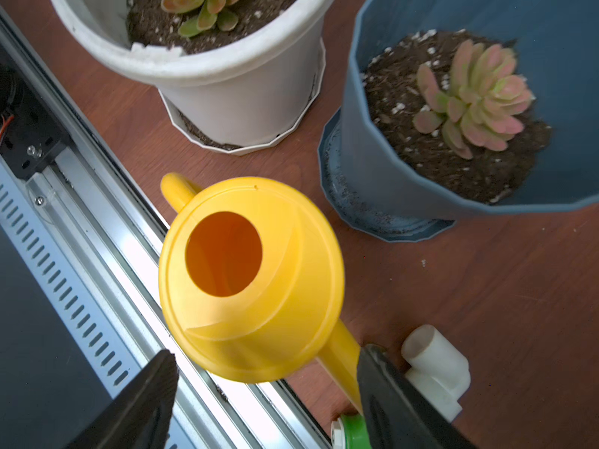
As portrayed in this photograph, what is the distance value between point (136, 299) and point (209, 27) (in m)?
0.231

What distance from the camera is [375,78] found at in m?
0.180

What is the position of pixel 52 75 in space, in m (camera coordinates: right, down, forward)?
(-0.286, -0.162, 0.255)

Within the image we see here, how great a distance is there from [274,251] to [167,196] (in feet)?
0.254

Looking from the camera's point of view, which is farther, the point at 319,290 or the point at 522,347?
the point at 522,347

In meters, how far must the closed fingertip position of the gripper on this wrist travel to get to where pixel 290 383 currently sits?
0.158

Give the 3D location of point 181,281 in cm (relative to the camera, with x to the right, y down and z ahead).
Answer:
(-5.3, 2.4, 10.8)

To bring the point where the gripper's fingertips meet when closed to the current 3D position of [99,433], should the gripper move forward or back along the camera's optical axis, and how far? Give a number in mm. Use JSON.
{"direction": "back", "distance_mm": 34}

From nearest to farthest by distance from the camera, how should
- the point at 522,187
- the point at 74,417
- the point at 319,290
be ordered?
the point at 319,290 → the point at 522,187 → the point at 74,417

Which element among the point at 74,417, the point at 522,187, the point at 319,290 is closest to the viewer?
the point at 319,290

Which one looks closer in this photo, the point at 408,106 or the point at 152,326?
the point at 408,106

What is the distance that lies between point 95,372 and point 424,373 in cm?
29.7

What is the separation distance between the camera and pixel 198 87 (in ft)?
0.434

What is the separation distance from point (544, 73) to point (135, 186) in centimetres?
33.6

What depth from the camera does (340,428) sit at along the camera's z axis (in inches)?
8.12

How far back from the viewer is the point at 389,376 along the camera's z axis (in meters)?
0.079

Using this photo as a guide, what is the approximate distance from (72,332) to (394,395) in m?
0.303

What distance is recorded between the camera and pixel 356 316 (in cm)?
23.6

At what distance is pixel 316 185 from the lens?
0.247 meters

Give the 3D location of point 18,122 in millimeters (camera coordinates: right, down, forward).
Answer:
(-311, -105, 239)

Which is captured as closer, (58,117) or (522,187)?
(522,187)

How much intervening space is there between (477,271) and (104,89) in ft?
1.363

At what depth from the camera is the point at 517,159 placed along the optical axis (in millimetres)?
171

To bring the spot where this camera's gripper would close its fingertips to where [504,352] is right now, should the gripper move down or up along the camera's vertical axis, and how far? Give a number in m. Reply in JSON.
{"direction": "down", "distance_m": 0.052}

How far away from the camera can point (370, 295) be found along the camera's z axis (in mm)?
238

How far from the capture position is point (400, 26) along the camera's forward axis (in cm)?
17.3

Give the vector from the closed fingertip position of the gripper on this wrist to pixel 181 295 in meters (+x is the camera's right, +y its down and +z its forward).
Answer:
(-0.042, -0.020, 0.012)
